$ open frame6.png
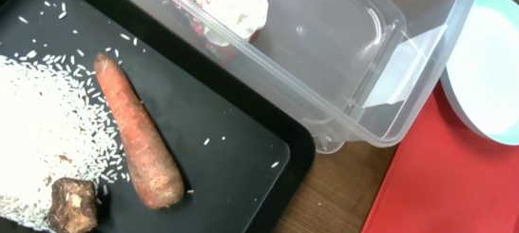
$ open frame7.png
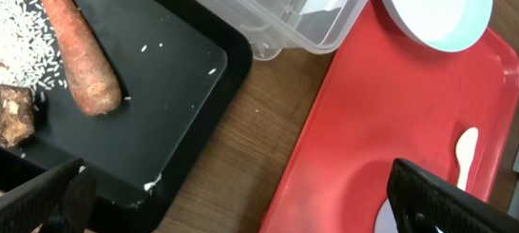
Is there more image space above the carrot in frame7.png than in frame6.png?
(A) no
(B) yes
(A) no
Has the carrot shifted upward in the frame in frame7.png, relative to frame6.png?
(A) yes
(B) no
(A) yes
